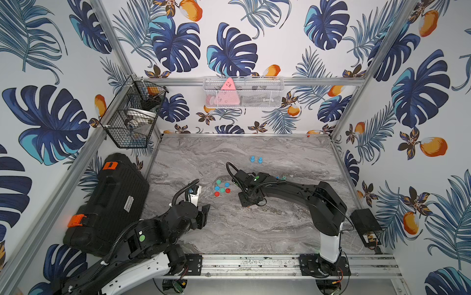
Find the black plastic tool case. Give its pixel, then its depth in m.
(118, 201), 0.729 m
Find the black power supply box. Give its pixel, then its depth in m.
(363, 220), 0.819 m
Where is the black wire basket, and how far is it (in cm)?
(130, 122), 84.7 cm
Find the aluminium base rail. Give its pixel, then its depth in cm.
(215, 265), 77.3 cm
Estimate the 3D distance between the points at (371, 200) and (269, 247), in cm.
57.5
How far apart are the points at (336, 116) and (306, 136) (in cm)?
21.7
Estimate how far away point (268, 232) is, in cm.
84.7
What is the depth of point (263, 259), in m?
0.78
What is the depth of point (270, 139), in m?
1.23
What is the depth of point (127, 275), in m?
0.55
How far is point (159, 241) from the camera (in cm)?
46.1
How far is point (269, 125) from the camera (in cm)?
122.9
